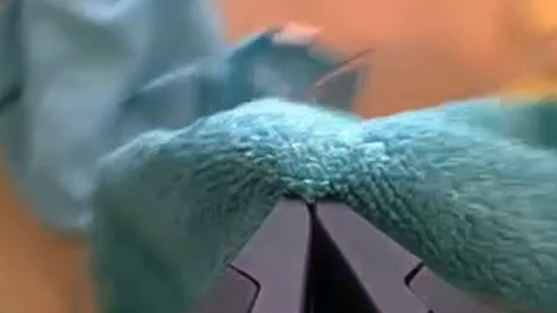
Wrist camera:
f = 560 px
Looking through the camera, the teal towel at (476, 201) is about 11.4 centimetres away.
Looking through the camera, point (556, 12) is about 35.9 centimetres away.
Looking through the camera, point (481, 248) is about 11.4 centimetres away.
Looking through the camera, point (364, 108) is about 33.4 centimetres away.
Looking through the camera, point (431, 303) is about 6.6 centimetres away.
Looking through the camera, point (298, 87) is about 33.4 centimetres away.
